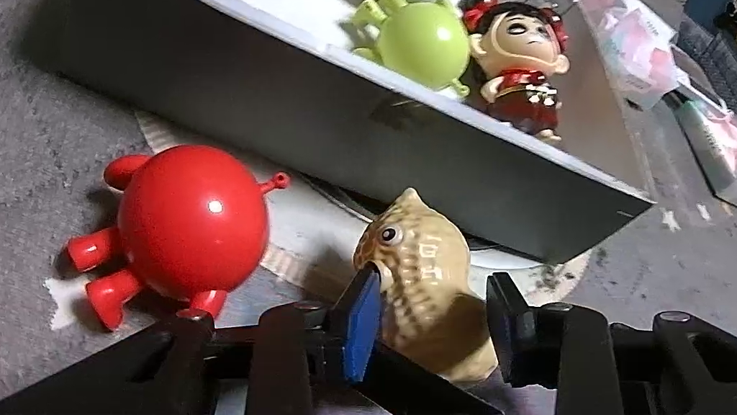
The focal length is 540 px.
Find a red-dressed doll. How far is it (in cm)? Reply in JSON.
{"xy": [517, 39], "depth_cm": 30.6}
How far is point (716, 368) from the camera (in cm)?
8.1
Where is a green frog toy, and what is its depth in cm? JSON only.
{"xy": [421, 39], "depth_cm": 26.8}
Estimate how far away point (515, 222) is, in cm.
25.9
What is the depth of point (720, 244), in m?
0.46
